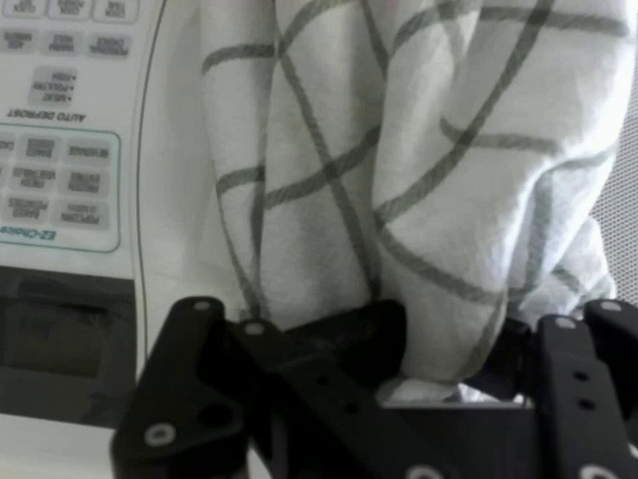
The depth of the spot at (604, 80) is 5 inches.
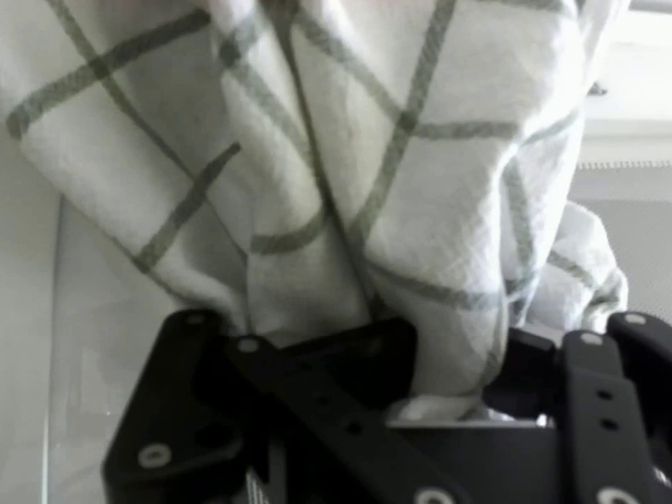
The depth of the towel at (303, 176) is 5 inches.
